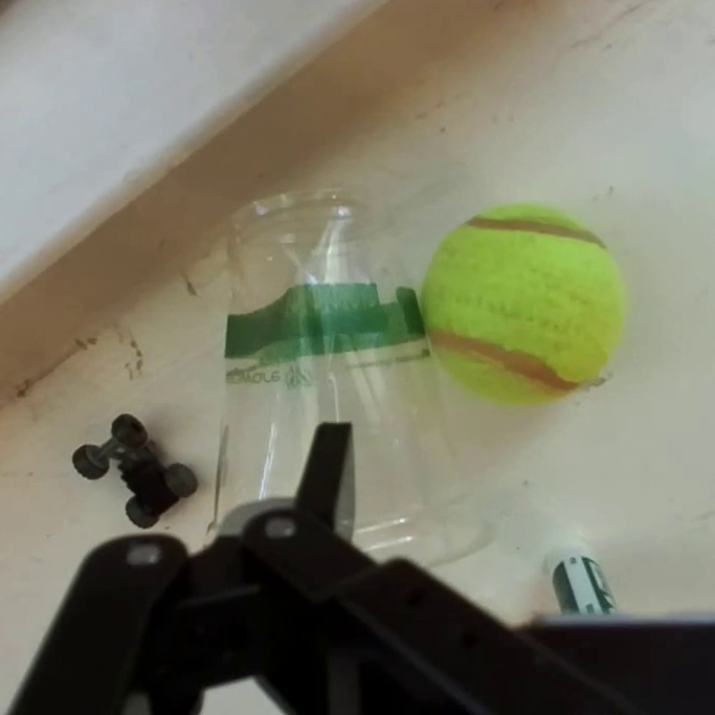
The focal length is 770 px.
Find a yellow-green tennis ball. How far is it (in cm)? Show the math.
Position in the image: (524, 303)
Endpoints: (430, 343), (615, 265)
Size in pixels = √((615 - 430)² + (343 - 265)²) = 201 px
Real size ≈ 5.8 cm
Depth = focal length · real size / size in pixels = 770 · 5.8 / 201 = 22.2 cm
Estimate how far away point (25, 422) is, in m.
0.285
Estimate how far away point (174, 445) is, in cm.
28.3
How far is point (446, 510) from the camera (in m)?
0.280
